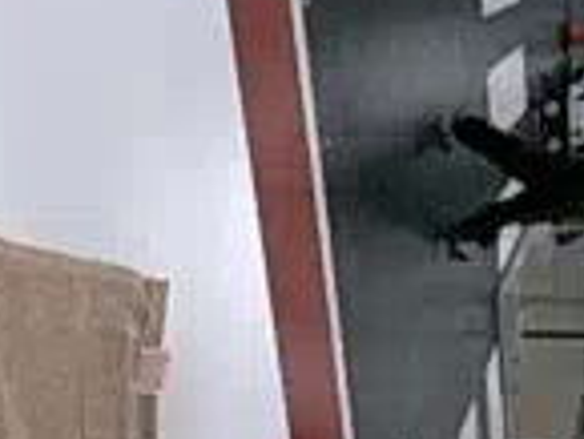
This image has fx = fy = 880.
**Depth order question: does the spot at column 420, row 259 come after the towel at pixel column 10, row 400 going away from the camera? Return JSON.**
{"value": true}

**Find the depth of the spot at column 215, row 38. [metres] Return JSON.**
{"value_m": 0.626}

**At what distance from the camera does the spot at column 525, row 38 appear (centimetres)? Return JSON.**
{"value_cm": 829.5}

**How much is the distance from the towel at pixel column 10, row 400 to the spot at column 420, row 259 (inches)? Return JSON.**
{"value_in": 170.6}

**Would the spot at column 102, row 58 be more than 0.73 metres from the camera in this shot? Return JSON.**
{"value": false}

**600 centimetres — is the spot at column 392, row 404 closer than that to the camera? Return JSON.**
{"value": true}

